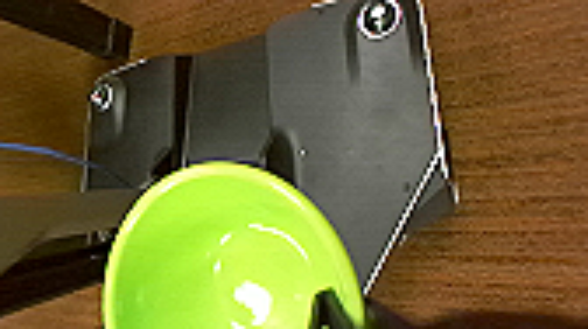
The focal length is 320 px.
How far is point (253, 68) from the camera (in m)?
0.550
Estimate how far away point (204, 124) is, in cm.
57.3
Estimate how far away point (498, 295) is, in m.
0.548
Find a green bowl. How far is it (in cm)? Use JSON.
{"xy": [229, 253], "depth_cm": 16.8}
